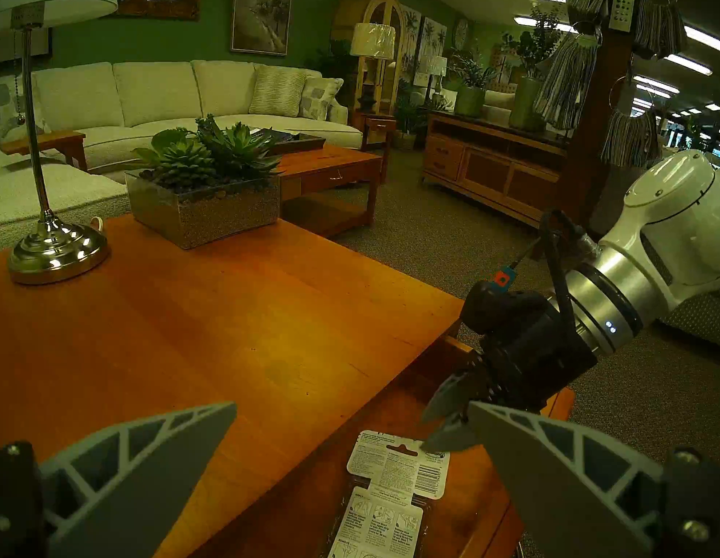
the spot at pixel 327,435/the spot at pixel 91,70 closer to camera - the spot at pixel 327,435
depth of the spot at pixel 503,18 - 16.7 ft
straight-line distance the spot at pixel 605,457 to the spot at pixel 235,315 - 1.3 ft
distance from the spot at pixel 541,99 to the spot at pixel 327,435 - 7.6 ft
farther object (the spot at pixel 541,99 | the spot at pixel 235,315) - the spot at pixel 541,99
